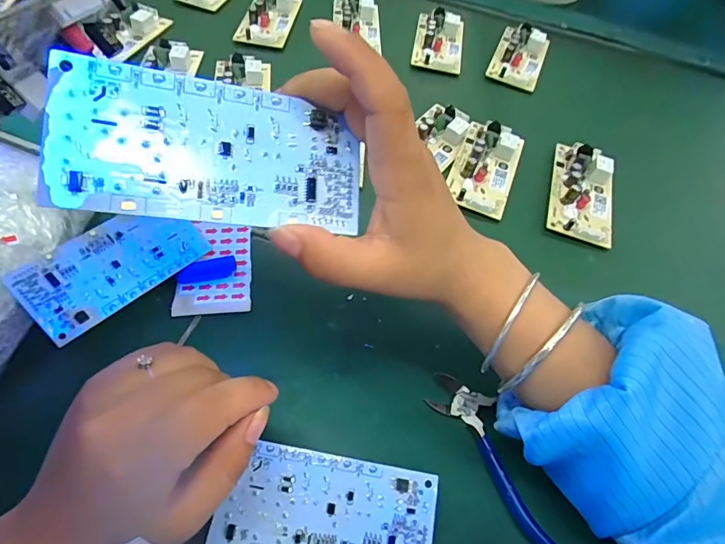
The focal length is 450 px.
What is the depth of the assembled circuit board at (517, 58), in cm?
51.4
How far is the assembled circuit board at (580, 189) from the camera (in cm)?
39.9
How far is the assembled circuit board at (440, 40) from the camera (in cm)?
51.9
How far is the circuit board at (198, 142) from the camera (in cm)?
17.6
